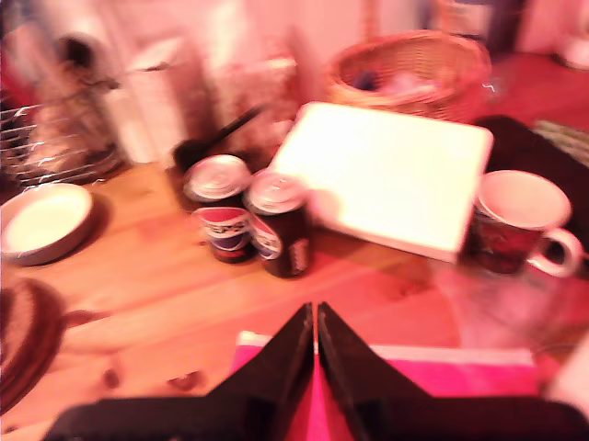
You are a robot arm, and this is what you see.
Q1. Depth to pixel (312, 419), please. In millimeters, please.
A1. 340 millimeters

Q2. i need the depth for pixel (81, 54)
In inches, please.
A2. 19.4 inches

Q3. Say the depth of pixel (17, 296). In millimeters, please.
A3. 412 millimeters

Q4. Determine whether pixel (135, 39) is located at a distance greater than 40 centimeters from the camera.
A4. Yes

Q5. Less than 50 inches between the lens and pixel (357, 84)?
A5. Yes

